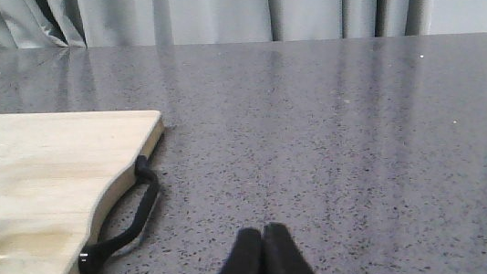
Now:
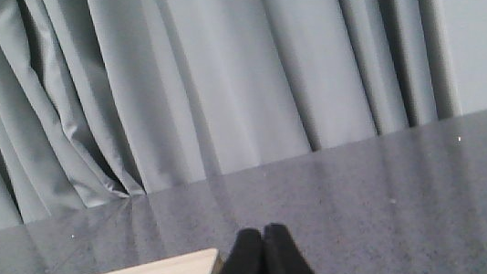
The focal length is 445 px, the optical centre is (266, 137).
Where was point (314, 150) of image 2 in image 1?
[275, 39]
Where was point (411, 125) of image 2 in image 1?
[377, 35]
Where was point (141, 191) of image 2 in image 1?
[82, 43]
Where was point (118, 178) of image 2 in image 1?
[57, 23]
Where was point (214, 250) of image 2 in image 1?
[157, 112]
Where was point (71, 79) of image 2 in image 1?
out of view
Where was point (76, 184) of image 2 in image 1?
[8, 19]
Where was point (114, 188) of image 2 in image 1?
[51, 33]
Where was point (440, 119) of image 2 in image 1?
[406, 34]
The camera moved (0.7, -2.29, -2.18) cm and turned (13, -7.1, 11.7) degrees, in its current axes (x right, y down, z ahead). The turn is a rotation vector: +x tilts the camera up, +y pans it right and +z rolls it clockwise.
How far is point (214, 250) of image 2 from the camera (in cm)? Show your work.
In image 1: (157, 112)
Lens distortion: small
With the camera's turn undone = (157, 112) rotated by (-13, 7.1, -11.7) degrees = (220, 230)
Disparity in y = 230 − 250 = -20 px
Pixels from centre = 230 − 137 = 93 px
Depth = (focal length × move down − pixels from centre × move ahead) ÷ disparity = (445 × (-2.29) − 93 × (-2.18)) ÷ (-20) = (-1019.05 − (-202.74)) ÷ (-20) = -816.31 ÷ (-20) = 40.8 cm
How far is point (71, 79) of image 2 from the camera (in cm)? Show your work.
In image 1: out of view, so can't triangulate
Depth ≈ 72.0 cm
